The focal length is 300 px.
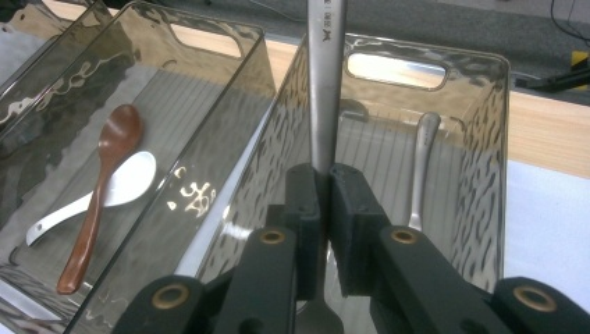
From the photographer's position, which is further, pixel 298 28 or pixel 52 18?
pixel 298 28

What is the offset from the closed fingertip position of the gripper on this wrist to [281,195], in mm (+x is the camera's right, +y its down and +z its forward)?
(-20, 18, 151)

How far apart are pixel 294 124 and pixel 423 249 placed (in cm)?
21.8

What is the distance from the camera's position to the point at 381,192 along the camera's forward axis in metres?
0.257

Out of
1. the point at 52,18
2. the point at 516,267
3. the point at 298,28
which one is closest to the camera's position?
the point at 516,267

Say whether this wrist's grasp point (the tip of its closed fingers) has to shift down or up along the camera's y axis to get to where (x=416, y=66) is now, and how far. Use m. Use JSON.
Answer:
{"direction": "up", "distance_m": 0.089}

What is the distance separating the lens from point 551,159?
0.884 feet

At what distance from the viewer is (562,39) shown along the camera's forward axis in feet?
3.588

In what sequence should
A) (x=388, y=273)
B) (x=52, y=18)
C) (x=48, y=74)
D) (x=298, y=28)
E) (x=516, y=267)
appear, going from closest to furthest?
(x=388, y=273) < (x=516, y=267) < (x=48, y=74) < (x=52, y=18) < (x=298, y=28)

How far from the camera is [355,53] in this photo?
0.253m

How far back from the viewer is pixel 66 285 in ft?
0.736

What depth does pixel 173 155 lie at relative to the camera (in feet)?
0.975

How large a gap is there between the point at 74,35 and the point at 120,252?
0.780 ft

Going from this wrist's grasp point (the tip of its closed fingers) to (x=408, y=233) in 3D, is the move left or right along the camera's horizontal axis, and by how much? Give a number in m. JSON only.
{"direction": "right", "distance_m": 0.017}

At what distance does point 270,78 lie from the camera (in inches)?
11.49

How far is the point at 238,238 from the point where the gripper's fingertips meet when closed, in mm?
114

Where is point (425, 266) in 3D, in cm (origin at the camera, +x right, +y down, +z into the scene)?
(2.5, 1.9, 5.8)

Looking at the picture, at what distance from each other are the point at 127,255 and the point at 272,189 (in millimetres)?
113

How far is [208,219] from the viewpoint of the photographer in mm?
263

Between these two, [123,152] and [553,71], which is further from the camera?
[553,71]

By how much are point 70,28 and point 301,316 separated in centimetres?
34.3

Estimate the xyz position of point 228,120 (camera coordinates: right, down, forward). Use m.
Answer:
(-0.054, -0.038, 0.247)

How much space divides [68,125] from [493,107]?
35.8cm

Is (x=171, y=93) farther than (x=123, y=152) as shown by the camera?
Yes

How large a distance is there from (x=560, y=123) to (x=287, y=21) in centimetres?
124.7

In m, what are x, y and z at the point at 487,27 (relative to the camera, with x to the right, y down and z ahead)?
(0.743, -0.539, 1.155)

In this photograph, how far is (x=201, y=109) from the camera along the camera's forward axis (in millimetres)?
319
